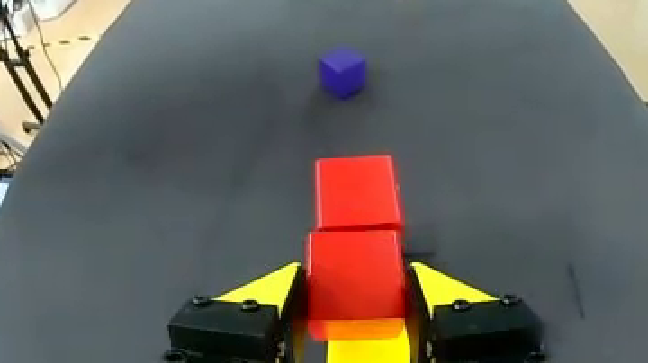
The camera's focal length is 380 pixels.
With respect to the camera, is the purple cube at pixel (341,67) moved farther or closer when it's brought to the red cube at pixel (355,189)?
closer
Which vertical direction in the frame gets the red cube at pixel (355,189) over to the purple cube at pixel (341,67)?
up
So the gripper opens to 2.3 cm. Is the purple cube at pixel (341,67) too wide for it? (yes/no)
yes
